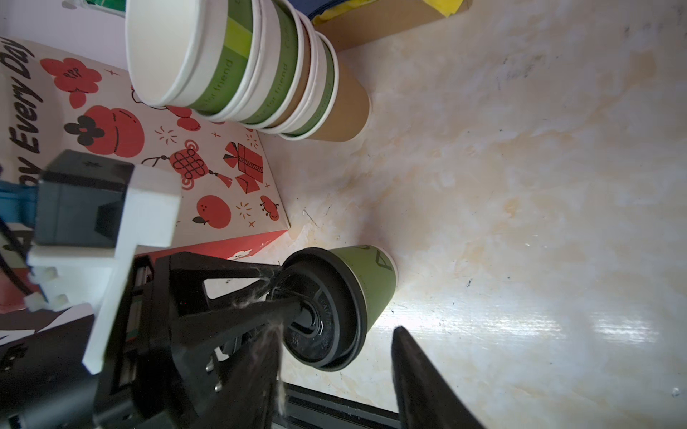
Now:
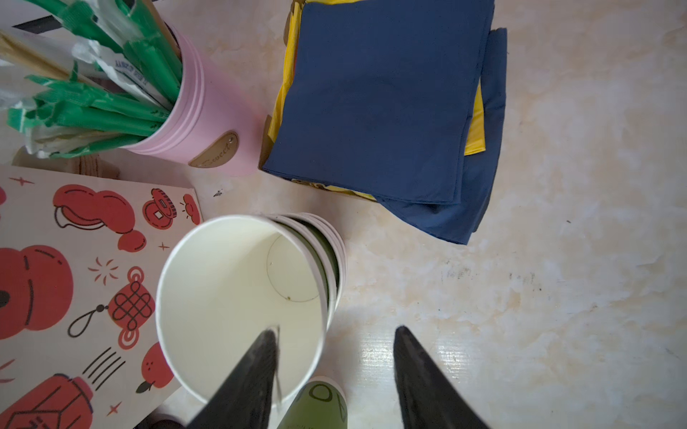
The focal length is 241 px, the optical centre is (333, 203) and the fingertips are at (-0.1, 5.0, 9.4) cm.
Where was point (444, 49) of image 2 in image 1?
out of view
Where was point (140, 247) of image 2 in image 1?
[195, 129]
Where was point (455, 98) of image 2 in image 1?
out of view
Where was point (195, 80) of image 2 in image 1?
out of view
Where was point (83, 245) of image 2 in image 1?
[151, 116]
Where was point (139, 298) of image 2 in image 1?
[194, 161]
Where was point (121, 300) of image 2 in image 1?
[180, 157]
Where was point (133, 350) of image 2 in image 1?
[189, 192]
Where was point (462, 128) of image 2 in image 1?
out of view
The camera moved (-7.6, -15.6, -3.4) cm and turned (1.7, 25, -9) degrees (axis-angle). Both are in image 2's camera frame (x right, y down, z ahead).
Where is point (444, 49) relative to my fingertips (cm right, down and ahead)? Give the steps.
In image 1: out of view, so can't triangulate
Estimated depth ≈ 24.0 cm
Right of the camera ≈ 11.1 cm
Down from the camera ≈ -14.4 cm
From the fingertips = (right, down, depth) - fingertips = (11.1, -14.4, 24.0) - (-0.1, 5.0, 9.4) = (11.2, -19.4, 14.6) cm
If I closed now, would that point be between the fingertips? no
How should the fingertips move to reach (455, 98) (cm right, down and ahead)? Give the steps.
In image 1: out of view, so can't triangulate
Estimated depth ≈ 23.9 cm
Right of the camera ≈ 12.1 cm
Down from the camera ≈ -9.8 cm
From the fingertips = (right, down, depth) - fingertips = (12.1, -9.8, 23.9) - (-0.1, 5.0, 9.4) = (12.2, -14.8, 14.5) cm
If I closed now, would that point be between the fingertips? no
